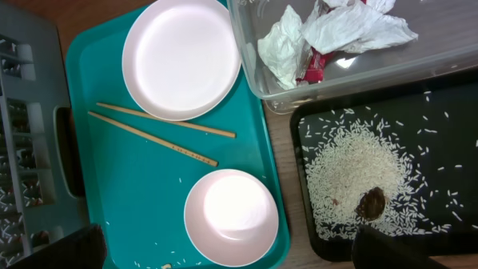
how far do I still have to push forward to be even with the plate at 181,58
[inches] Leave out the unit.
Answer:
13.0
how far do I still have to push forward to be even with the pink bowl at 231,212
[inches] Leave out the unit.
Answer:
8.3
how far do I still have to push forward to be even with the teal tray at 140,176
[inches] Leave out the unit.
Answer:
10.7
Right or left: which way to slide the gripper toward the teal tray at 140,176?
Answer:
left
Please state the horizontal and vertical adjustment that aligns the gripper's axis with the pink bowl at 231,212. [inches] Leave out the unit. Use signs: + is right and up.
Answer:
(0.1, -6.4)
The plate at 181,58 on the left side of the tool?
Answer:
yep
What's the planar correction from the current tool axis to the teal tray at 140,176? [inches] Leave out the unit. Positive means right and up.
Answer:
(-5.4, -5.6)
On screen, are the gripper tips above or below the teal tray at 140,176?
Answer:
below
